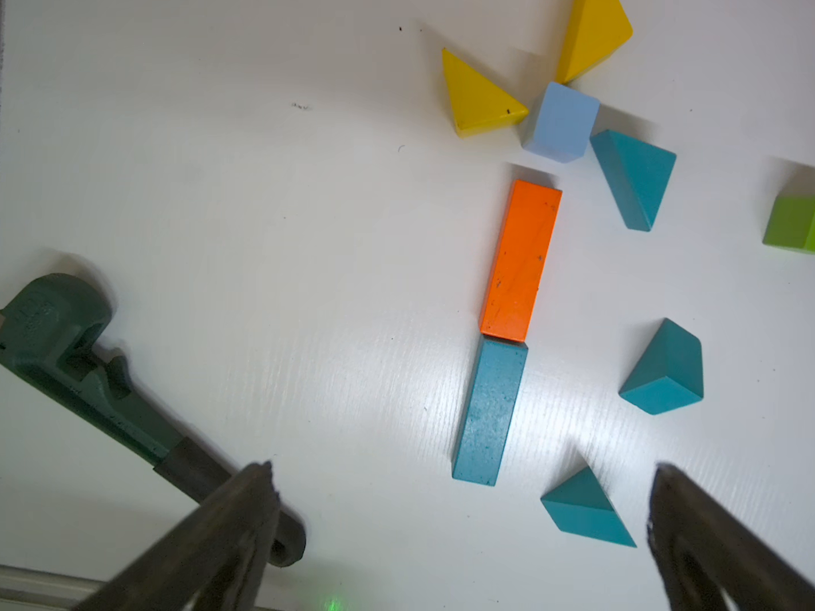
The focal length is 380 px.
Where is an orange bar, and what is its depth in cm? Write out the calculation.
Position in the image: (534, 201)
Opposite edges: (500, 337), (538, 185)
Apparent size = √((538 - 500)² + (337 - 185)²) = 157 px
Actual size ≈ 8.8 cm
Distance from the camera = focal length × actual size / apparent size = 380 × 8.8 / 157 = 21.3 cm
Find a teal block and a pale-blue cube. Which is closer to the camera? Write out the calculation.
Teal block: pixel (499, 365), depth ≈ 23.8 cm
Pale-blue cube: pixel (564, 115), depth ≈ 20.4 cm
Depths: 20.4 < 23.8
Closer: pale-blue cube
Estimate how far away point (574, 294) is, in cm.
24.8
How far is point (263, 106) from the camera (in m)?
0.225
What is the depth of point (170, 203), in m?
0.231
